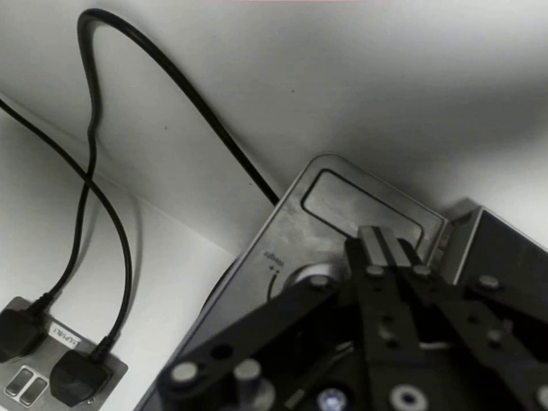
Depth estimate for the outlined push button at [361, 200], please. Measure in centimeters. Roughly 19.4 cm
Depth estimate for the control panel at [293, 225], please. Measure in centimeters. Roughly 18.2 cm
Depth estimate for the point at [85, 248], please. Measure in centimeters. Roughly 47.1 cm
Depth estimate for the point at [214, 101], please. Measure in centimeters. Roughly 25.4 cm
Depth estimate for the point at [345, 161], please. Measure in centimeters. Roughly 20.1 cm
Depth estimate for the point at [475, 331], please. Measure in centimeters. Roughly 9.0 cm
